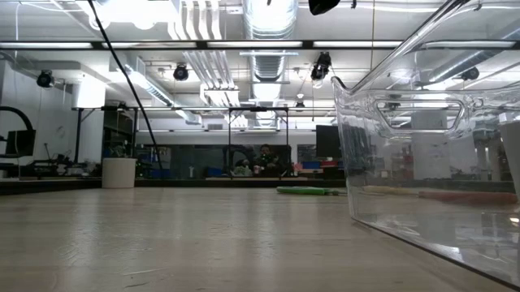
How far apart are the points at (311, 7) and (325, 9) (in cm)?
2.1
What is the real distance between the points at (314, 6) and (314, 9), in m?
0.004
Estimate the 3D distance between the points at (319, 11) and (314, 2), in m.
0.016
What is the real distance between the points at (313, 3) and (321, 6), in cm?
2.8
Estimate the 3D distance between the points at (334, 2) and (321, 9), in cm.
1.9
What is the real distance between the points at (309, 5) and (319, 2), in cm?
2.8
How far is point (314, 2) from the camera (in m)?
0.350
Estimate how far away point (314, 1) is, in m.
0.349
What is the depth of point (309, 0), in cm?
34.8
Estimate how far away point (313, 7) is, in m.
0.342
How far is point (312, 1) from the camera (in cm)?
34.9
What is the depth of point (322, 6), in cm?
32.7
